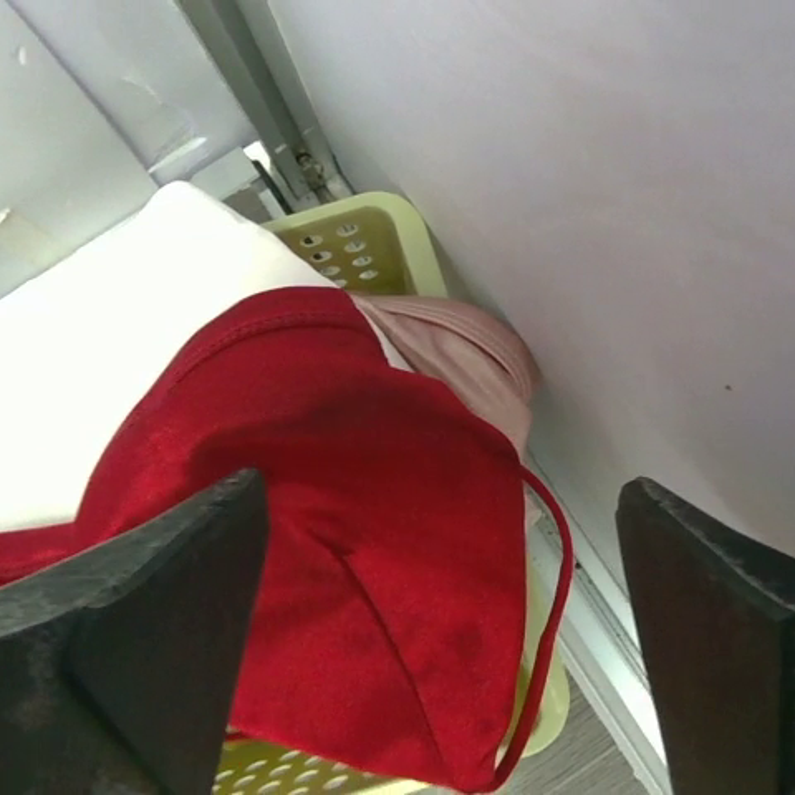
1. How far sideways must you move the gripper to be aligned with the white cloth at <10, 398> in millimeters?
The sideways correction needed to align the end effector with the white cloth at <10, 398> is 143 mm left.
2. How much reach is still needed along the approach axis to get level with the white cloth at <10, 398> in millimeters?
The axial distance from the jaws to the white cloth at <10, 398> is 71 mm.
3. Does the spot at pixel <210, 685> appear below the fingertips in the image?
Yes.
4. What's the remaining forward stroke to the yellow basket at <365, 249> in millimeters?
To be level with the yellow basket at <365, 249>, the gripper must still advance 160 mm.
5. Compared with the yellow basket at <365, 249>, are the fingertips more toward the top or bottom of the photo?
The fingertips are nearer the bottom of the photo than the yellow basket at <365, 249>.
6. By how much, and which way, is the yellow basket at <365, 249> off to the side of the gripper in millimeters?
The left/right displacement of the yellow basket at <365, 249> relative to the tool tip is 34 mm left.
